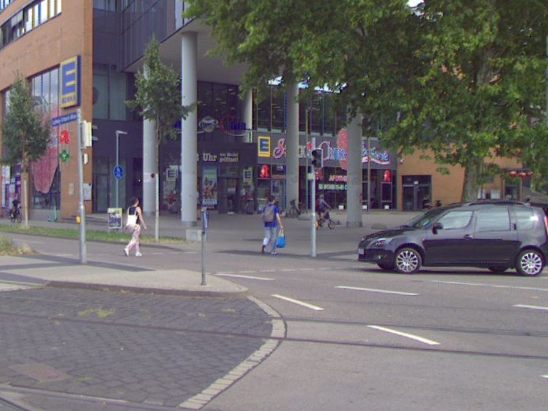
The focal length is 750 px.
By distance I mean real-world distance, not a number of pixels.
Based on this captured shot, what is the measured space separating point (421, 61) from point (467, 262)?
1157 centimetres

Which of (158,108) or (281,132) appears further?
(281,132)

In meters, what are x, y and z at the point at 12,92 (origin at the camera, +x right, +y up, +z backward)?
(-13.13, 5.52, -36.10)

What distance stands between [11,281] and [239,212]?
36594mm

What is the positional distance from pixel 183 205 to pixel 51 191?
16.0 metres

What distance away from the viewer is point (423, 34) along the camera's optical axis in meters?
26.6

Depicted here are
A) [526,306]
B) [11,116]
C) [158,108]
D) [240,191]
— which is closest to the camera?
[526,306]

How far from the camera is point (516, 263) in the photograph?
18.1m

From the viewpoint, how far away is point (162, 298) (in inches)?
441

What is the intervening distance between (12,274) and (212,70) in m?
38.8

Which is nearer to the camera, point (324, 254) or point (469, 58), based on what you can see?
point (324, 254)

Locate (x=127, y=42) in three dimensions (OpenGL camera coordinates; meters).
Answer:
(-9.53, 10.32, -48.11)

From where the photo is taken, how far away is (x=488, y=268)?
771 inches

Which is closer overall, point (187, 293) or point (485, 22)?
point (187, 293)

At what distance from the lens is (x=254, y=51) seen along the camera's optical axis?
1171 inches

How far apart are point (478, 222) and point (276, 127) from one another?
42802mm

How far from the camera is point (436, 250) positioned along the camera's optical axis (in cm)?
1772

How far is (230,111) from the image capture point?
5664cm

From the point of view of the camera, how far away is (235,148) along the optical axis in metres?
50.5

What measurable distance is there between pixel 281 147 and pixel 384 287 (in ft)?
154

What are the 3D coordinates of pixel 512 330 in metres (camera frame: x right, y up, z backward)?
(2.67, -1.39, -9.58)

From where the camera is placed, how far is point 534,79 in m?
26.1

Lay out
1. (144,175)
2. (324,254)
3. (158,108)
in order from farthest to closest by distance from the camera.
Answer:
(144,175), (158,108), (324,254)
